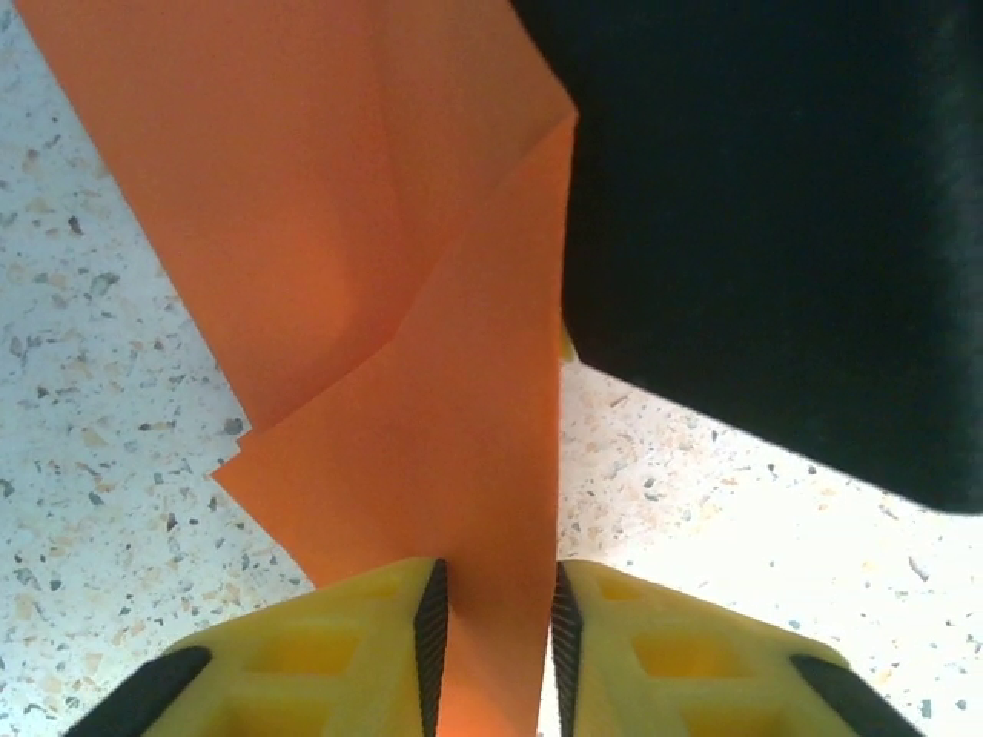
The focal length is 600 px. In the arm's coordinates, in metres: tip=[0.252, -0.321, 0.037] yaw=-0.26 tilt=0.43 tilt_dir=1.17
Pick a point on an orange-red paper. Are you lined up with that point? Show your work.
Orange-red paper: at (343, 169)
Where the gripper would land: (499, 587)
Offset right in the picture ≈ -0.027 m
Offset up in the picture ≈ 0.069 m
Picture right, in the arm's axes = (cos(yaw), sin(yaw)) = (cos(-0.26), sin(-0.26)) = (0.966, -0.257)
Picture up, in the arm's axes = (-sin(yaw), cos(yaw)) = (0.257, 0.966)
Move = offset right × picture right + offset up × picture up = -0.027 × (0.966, -0.257) + 0.069 × (0.257, 0.966) = (-0.008, 0.074) m
New position = tip + move = (0.252, -0.321) + (-0.008, 0.074) = (0.244, -0.247) m
Distance to move = √((-0.008)² + 0.074²) = 0.074 m
Lined up (within 0.02 m)? 0.074 ≥ 0.02, so no
